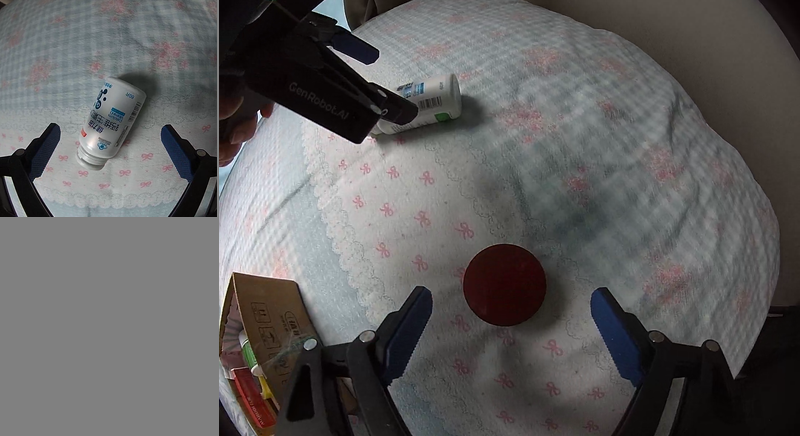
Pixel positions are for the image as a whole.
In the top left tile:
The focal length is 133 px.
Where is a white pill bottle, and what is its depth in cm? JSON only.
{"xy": [111, 120], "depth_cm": 12.0}
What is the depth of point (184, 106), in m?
0.151
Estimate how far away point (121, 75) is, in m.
0.165
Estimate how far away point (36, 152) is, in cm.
6.9
